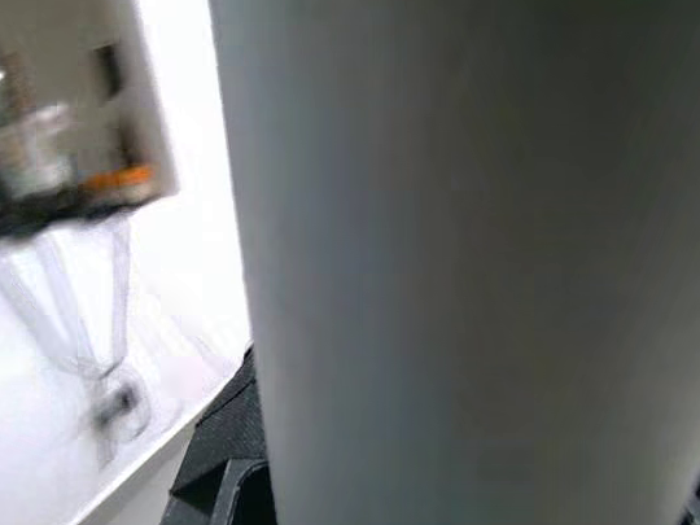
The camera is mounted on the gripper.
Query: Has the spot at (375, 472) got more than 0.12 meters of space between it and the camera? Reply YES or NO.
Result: NO
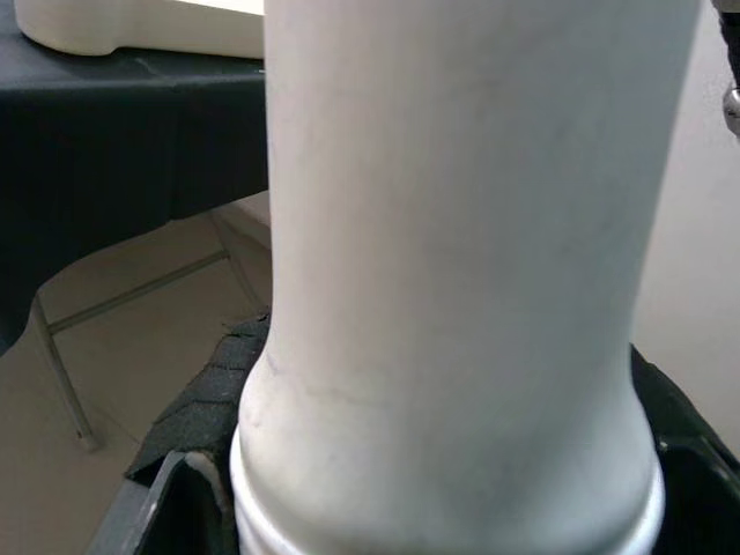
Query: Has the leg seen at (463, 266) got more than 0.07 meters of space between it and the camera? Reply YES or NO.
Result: NO
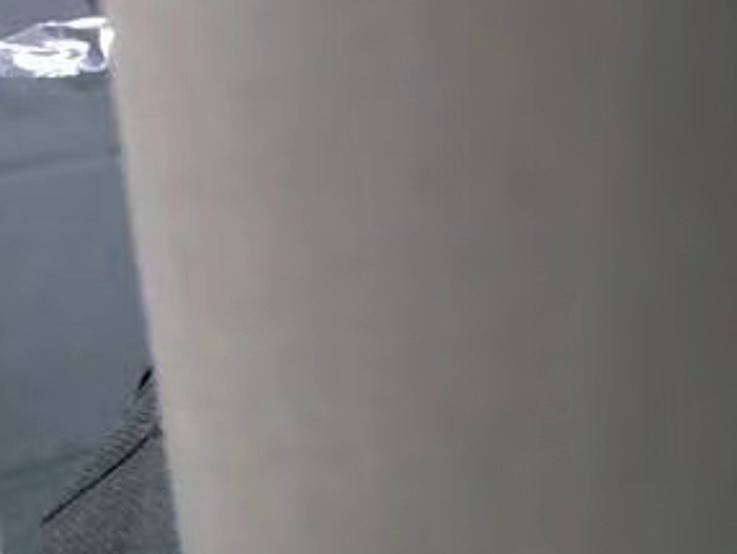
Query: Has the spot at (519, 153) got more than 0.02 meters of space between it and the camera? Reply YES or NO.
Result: YES
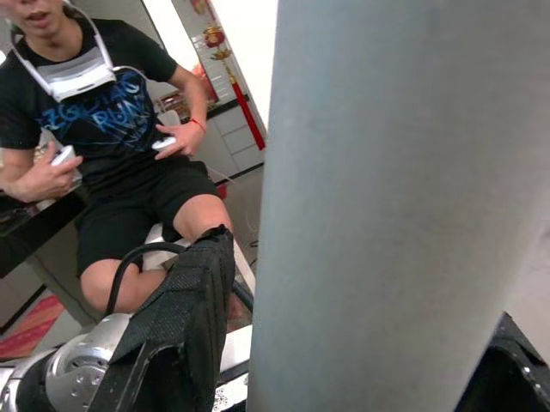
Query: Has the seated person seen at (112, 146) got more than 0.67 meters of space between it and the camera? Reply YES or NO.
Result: YES
